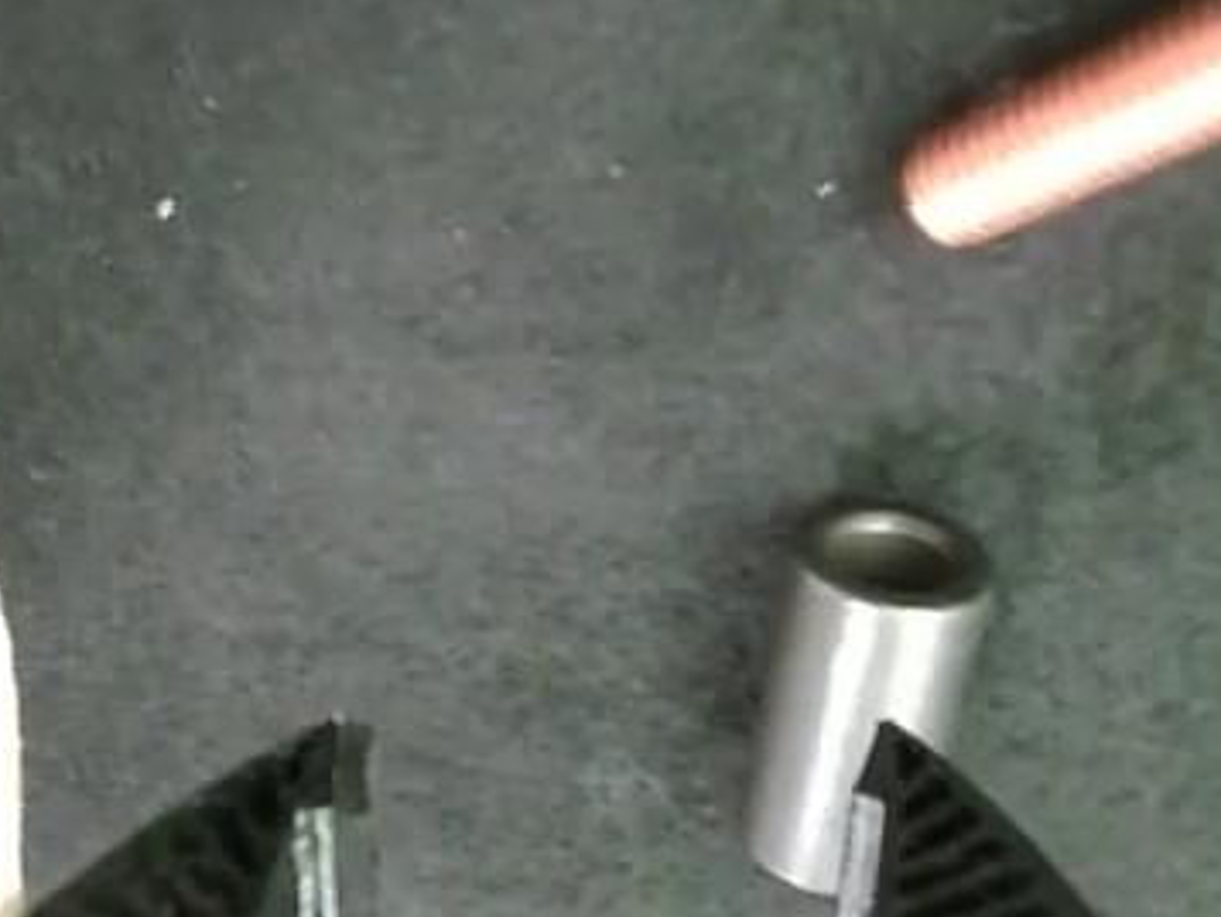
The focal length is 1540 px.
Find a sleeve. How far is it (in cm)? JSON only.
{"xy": [867, 692], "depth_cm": 13.6}
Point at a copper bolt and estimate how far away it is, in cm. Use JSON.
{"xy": [1209, 73], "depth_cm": 10.9}
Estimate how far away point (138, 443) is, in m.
0.17
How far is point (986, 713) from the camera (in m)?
0.15
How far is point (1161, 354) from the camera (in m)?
0.13
